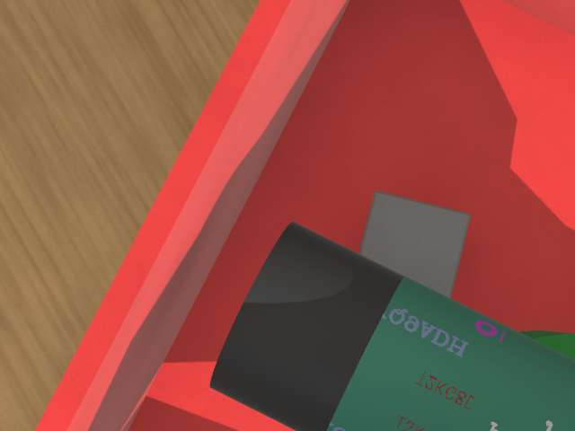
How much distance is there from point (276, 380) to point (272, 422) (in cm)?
11.1

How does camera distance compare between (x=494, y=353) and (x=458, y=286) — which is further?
(x=458, y=286)

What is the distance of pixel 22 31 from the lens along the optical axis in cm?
73.9

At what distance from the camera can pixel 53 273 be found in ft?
2.38

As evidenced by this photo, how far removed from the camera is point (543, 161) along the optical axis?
2.390 ft

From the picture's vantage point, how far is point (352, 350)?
1.964 feet

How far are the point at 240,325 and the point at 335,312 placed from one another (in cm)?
3.0

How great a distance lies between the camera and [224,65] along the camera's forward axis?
0.74 metres

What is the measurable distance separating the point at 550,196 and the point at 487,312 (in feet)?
0.16

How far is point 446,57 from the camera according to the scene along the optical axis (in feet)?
2.41

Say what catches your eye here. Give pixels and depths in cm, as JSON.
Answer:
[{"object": "cube", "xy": [416, 240], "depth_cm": 68.8}]

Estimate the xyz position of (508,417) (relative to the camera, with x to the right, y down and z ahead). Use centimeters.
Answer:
(6.7, 6.2, 59.4)

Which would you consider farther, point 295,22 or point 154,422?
point 154,422

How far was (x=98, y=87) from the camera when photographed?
73.5cm

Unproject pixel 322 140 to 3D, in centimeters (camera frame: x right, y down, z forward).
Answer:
(1.3, -2.8, 72.9)

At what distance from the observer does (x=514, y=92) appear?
732mm

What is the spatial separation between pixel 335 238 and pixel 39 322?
11.4 centimetres
